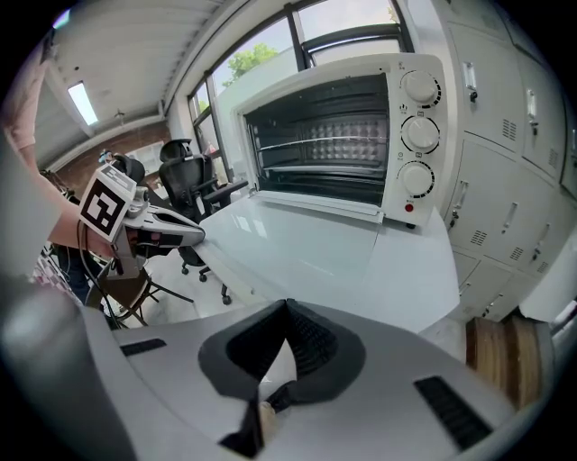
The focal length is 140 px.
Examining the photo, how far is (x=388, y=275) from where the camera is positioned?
0.15 meters

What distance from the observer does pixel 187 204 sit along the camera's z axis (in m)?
1.00

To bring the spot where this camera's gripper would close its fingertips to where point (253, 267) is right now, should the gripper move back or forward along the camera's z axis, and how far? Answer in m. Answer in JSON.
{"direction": "forward", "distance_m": 0.089}

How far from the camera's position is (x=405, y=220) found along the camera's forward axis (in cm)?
17.7

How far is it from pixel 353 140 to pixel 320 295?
0.45 m

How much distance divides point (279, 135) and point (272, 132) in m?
0.03

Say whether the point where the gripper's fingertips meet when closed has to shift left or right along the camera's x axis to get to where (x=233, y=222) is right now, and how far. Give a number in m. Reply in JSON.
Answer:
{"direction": "left", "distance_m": 0.133}

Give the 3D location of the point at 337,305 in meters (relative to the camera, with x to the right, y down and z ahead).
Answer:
(0.056, 0.082, 0.138)

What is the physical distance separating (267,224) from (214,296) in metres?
0.95

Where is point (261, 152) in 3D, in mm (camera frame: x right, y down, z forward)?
(-73, -226, 348)

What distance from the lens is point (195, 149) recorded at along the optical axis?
2.28 metres

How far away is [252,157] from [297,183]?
0.14 meters

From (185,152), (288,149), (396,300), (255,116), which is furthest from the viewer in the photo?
(185,152)

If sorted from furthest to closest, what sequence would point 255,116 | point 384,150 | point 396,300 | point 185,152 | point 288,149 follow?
point 185,152 → point 288,149 → point 384,150 → point 255,116 → point 396,300

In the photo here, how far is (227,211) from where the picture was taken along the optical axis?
40.9 cm

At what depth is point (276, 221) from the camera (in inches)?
12.04

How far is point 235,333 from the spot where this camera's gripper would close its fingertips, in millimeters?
50

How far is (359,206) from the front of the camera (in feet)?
0.75

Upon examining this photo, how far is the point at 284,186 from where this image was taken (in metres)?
0.39

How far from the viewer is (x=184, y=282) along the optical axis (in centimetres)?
105.4

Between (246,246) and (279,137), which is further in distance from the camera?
(279,137)

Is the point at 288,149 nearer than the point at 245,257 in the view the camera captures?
No

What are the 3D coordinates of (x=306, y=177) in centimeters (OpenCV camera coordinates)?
(4.8, -13.8, 32.5)

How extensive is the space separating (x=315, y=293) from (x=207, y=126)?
311.5cm

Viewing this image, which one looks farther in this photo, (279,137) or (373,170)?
(279,137)

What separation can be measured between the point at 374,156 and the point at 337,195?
0.688 ft

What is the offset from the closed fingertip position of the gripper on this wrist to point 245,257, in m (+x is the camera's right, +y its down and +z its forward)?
(-0.062, -0.013, 0.111)
